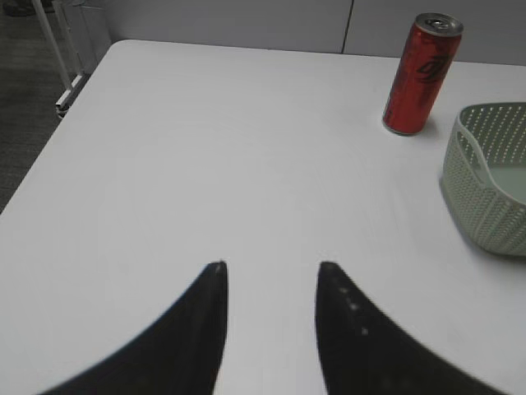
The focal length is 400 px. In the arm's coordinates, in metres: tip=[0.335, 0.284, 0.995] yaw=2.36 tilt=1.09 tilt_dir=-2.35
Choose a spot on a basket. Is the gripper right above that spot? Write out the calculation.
Basket: at (490, 206)
Spot straight below the gripper: below the picture
Offset right in the picture ≈ 0.216 m
Offset up in the picture ≈ 0.190 m
Picture right, in the arm's axes = (cos(yaw), sin(yaw)) = (cos(2.36), sin(2.36)) = (-0.710, 0.704)
Picture up, in the arm's axes = (-sin(yaw), cos(yaw)) = (-0.704, -0.710)
Move = offset right * picture right + offset up * picture up = 0.216 * (-0.710, 0.704) + 0.190 * (-0.704, -0.710) = (-0.287, 0.017) m
Target = tip + move = (0.335, 0.284) + (-0.287, 0.017) = (0.048, 0.301) m
Distance to move = sqrt((-0.287)^2 + 0.017^2) = 0.288 m
Lined up (within 0.02 m)? 0.288 >= 0.02, so no
